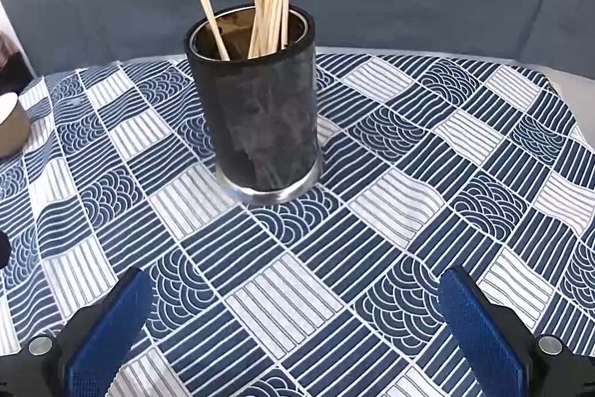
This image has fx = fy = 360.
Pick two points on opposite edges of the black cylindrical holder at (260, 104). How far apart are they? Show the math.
Physical span ≈ 19.5 cm
Opposite edges: (248, 4), (257, 202)
Apparent span = √((257 − 248)² + (202 − 4)²) = 198 px
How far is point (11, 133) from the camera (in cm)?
43.0
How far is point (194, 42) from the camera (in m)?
0.28
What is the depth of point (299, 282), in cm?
30.5
